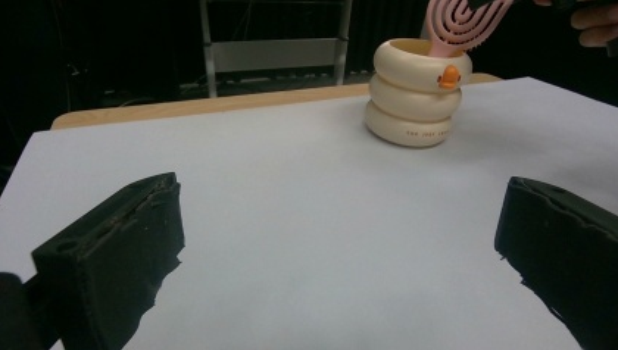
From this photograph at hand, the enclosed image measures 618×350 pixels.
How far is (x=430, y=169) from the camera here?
12.75 inches

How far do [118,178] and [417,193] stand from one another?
26.5cm

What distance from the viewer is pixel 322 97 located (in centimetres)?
50.3

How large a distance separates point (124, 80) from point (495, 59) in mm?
1715

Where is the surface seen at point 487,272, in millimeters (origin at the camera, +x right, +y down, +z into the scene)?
(125, 68, 221)

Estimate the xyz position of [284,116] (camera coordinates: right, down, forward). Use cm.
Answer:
(-3.0, -7.3, 40.1)

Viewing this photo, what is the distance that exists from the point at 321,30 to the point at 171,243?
2094 mm

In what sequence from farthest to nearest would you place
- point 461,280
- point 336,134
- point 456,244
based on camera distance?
point 336,134 > point 456,244 > point 461,280

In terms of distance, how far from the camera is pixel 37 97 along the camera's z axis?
1124 millimetres

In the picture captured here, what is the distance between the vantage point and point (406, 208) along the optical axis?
0.892ft

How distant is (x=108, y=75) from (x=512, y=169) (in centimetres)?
193.2

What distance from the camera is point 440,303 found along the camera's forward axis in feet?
0.650

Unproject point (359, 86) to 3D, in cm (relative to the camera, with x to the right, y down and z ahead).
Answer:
(9.1, -16.0, 57.1)

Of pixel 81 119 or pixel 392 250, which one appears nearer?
pixel 392 250

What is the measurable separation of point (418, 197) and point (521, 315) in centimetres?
11.6

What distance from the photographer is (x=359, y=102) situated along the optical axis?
45.7 centimetres

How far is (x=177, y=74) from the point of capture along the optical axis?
1.533 metres

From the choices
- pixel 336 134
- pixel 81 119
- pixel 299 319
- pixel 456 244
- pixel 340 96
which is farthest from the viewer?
pixel 340 96

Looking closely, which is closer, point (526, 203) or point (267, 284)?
point (526, 203)

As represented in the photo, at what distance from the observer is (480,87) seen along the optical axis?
1.819 feet

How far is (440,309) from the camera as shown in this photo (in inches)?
7.67

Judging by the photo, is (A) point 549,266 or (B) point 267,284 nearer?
(A) point 549,266

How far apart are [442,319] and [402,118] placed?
21.0cm
